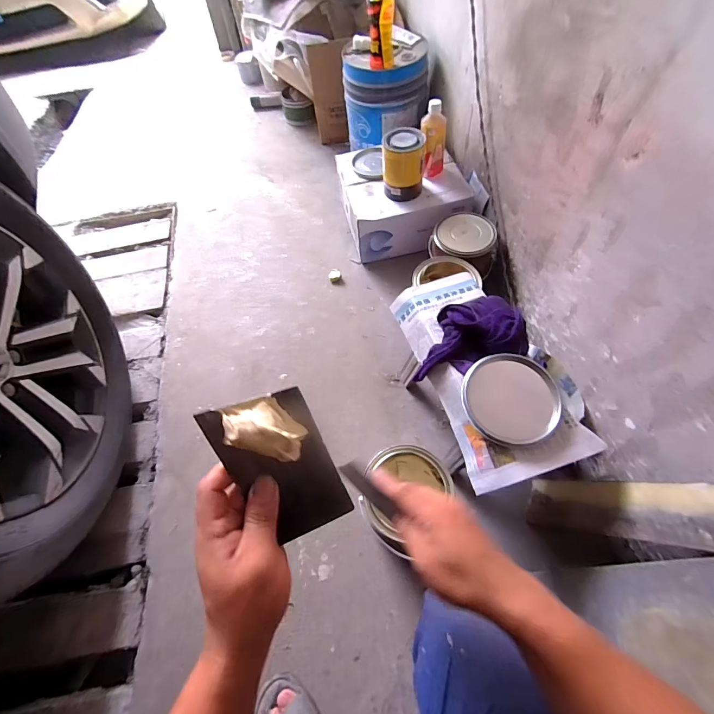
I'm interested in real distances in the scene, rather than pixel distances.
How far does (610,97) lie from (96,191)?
1.75 metres

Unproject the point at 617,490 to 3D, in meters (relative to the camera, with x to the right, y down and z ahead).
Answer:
(0.429, 0.219, 0.598)

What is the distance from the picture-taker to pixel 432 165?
100.1cm

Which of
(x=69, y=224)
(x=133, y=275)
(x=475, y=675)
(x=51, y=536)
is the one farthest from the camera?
(x=69, y=224)

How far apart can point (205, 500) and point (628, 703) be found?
315 mm

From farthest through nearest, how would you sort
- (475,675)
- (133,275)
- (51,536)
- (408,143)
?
(133,275) → (408,143) → (51,536) → (475,675)

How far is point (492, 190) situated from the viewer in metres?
0.93

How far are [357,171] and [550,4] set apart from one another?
0.58 m

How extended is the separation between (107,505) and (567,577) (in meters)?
0.94

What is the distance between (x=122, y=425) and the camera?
2.851 feet

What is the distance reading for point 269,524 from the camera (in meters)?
0.26

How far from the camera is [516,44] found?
72.0 cm

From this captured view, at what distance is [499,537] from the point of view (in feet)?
2.32

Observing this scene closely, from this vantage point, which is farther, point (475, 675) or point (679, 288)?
point (679, 288)

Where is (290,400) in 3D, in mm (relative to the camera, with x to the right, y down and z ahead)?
(-50, 32, 265)

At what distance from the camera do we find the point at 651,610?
504 millimetres

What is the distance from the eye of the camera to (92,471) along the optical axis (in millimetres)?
727

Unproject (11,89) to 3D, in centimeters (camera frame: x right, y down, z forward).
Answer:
(-176.1, -136.1, 175.3)

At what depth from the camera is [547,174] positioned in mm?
712

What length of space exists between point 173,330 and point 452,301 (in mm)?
807

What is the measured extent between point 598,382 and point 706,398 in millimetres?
204

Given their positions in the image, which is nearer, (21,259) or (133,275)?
(21,259)

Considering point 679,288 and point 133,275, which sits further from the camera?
point 133,275
